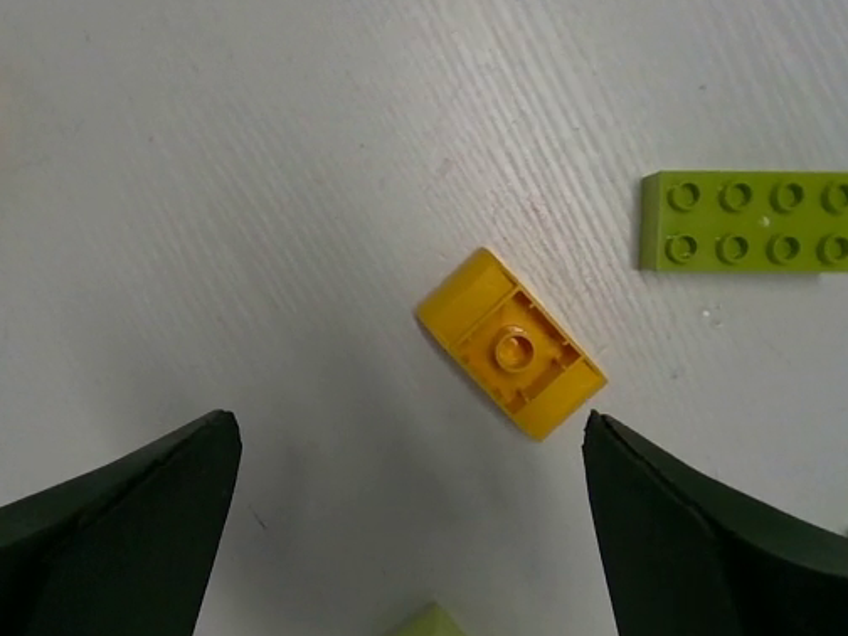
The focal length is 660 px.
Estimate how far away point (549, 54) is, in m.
0.217
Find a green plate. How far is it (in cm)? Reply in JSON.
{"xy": [752, 221], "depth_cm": 20.5}
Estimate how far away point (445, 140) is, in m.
0.222
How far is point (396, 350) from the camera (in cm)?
23.2
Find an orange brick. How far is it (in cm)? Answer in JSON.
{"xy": [508, 347], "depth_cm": 21.5}
